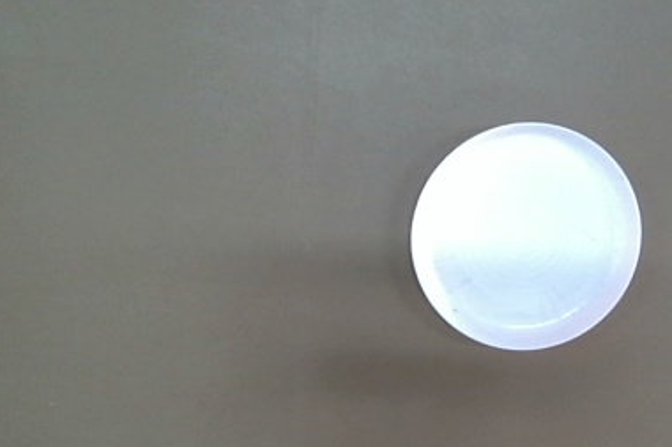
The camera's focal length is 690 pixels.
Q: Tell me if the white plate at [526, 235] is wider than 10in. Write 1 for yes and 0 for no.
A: 0
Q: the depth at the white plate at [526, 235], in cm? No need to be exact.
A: The camera sees the white plate at [526, 235] at a depth of 56cm.
